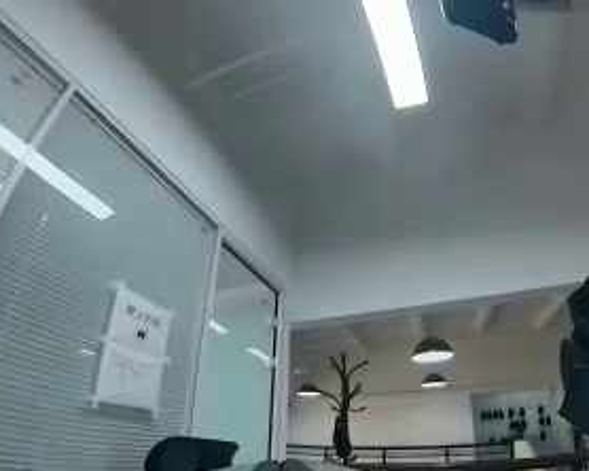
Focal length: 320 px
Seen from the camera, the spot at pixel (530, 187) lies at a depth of 2.384 m.
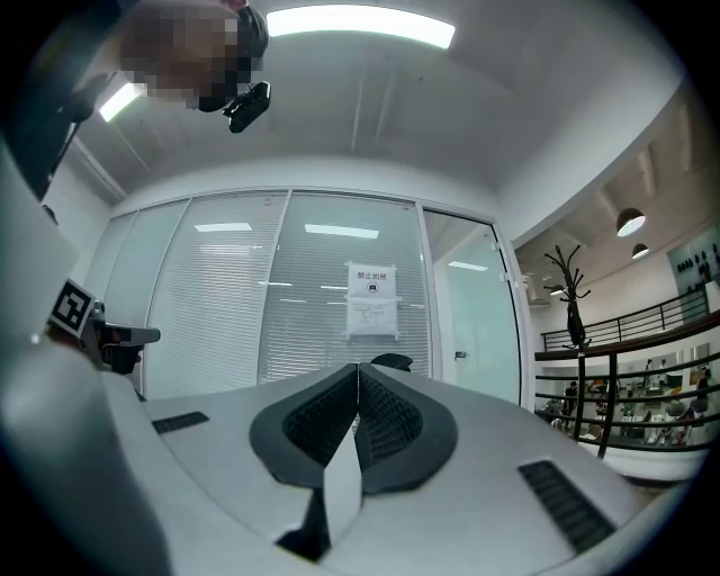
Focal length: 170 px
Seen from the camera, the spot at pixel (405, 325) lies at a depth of 1.012 m.
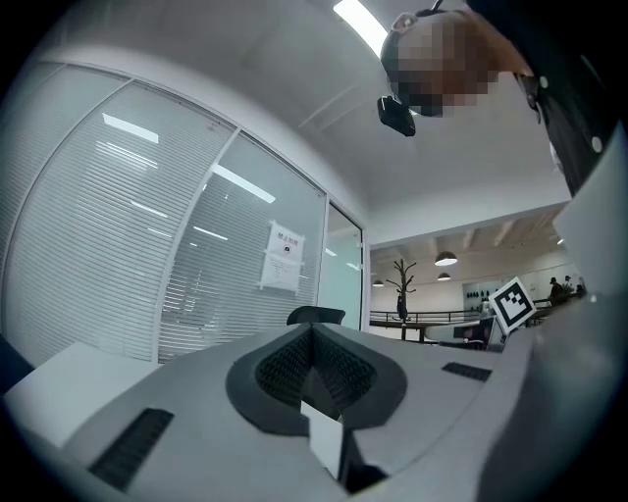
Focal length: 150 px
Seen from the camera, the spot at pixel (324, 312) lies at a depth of 0.674 m.
